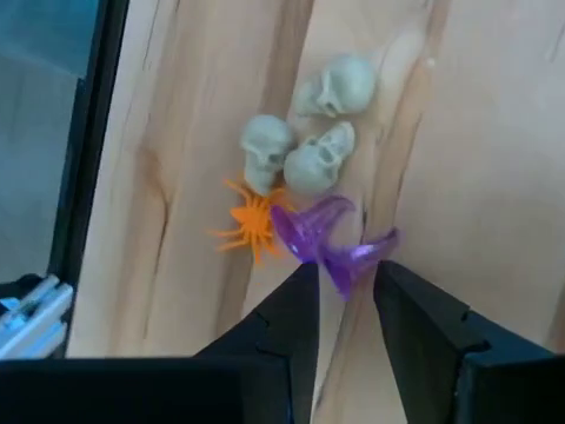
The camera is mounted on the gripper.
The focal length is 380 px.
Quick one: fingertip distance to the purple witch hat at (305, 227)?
2.2 centimetres
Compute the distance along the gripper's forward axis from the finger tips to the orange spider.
2.6 centimetres
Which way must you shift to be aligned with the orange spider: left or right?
left
